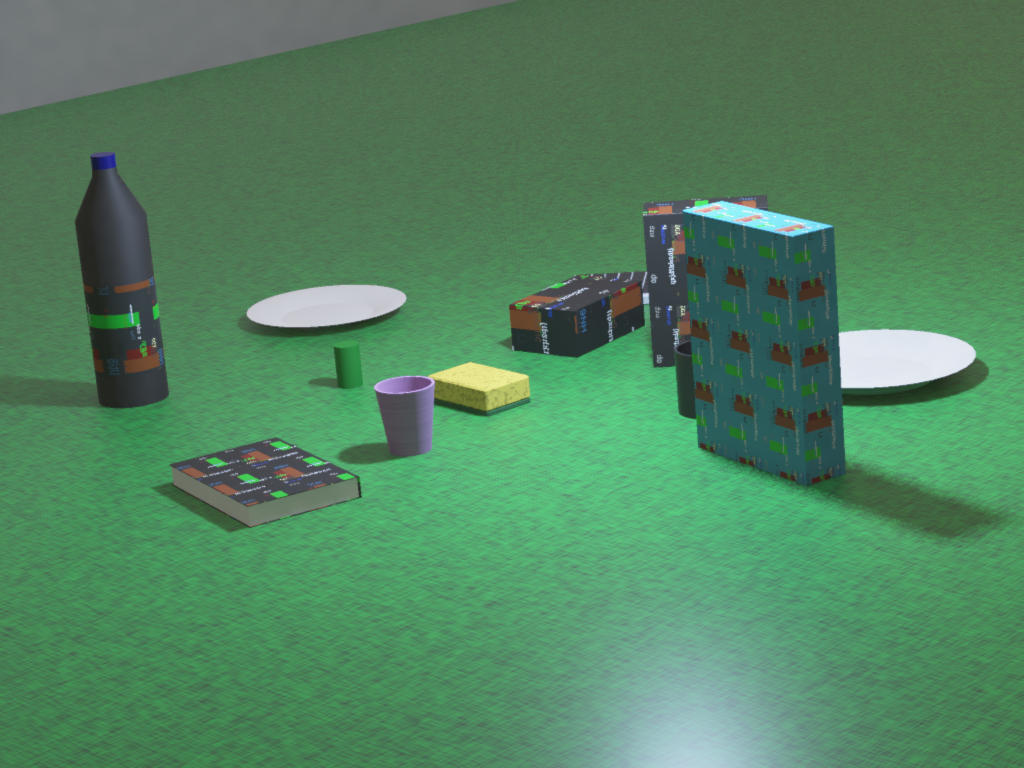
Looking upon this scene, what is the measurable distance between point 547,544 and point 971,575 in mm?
432

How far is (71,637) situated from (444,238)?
1.59 meters

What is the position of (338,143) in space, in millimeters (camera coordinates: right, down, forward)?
(-322, -446, 4744)

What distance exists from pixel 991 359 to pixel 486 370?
0.60 meters

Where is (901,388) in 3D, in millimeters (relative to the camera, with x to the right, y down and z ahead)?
(448, 5, 2940)

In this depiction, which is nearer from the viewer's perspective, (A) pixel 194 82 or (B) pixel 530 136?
(B) pixel 530 136

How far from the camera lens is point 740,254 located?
2.68 meters

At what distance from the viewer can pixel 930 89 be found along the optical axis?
4.77 m

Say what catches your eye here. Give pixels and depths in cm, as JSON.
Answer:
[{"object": "sponge", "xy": [480, 389], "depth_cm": 299.8}, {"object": "box", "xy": [765, 340], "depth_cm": 267.3}]

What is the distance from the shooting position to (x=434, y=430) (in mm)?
2967

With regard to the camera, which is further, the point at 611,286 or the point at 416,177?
the point at 416,177

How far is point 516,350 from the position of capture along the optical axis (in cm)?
326.5

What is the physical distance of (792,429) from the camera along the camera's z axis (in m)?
2.67

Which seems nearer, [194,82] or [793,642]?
[793,642]

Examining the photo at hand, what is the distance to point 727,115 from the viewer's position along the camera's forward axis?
4.69 metres

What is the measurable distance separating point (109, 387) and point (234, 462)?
15.38 inches

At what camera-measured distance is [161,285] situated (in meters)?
3.77

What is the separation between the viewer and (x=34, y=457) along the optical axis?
3.00 metres
